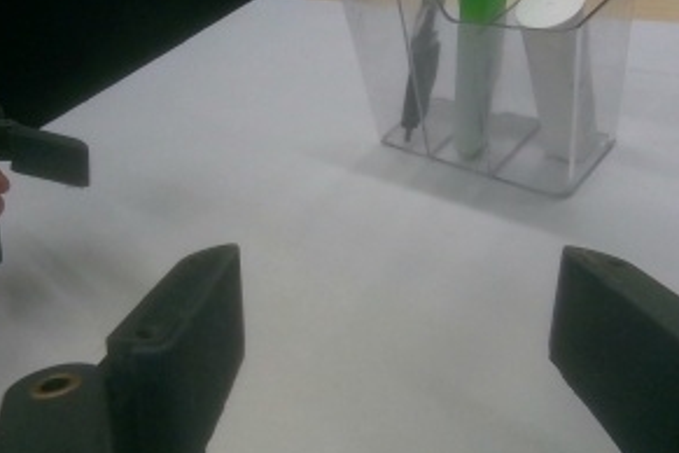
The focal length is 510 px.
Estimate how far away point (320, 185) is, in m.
0.311
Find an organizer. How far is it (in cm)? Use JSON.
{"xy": [495, 92], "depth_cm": 23.3}
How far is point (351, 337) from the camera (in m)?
0.224
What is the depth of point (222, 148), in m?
0.373
